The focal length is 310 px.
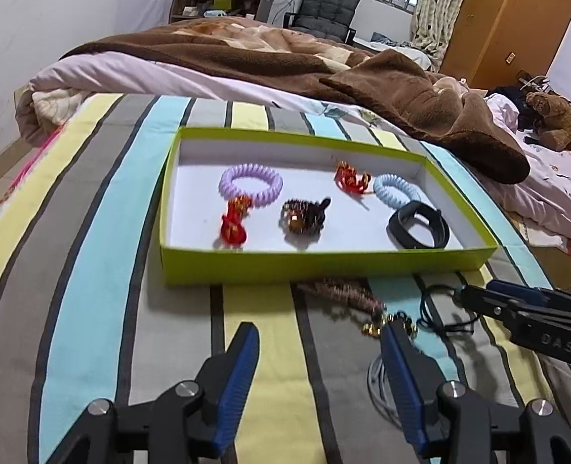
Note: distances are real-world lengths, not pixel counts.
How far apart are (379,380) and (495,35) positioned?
7.301ft

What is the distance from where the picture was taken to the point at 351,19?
6.621 ft

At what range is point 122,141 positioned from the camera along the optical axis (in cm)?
28.1

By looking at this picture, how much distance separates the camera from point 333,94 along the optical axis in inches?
24.89

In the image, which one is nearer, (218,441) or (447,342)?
(218,441)

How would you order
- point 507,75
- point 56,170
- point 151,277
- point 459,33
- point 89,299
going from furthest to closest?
point 459,33, point 507,75, point 56,170, point 151,277, point 89,299

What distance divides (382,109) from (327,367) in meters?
0.59

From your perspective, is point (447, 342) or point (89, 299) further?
point (447, 342)

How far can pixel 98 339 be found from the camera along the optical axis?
142 millimetres

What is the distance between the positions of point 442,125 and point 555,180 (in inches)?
19.25

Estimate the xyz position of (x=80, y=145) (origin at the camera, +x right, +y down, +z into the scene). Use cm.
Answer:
(-21.6, -9.2, 26.5)

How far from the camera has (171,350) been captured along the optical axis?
150 millimetres

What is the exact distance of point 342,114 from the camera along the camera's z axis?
572mm

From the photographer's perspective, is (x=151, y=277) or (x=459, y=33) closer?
(x=151, y=277)

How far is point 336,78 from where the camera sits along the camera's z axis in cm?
68.8

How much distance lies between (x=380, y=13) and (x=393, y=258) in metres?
2.70

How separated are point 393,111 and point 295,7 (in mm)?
2199

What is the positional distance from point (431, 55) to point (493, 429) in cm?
272.5

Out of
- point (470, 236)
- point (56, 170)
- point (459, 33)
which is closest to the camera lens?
point (56, 170)

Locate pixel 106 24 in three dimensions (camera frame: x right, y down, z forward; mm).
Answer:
(-1028, -1151, 1228)

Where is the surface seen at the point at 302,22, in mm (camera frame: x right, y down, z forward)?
(93, -1675, 2081)

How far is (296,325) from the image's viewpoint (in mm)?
179

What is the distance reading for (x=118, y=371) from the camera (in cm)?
13.3
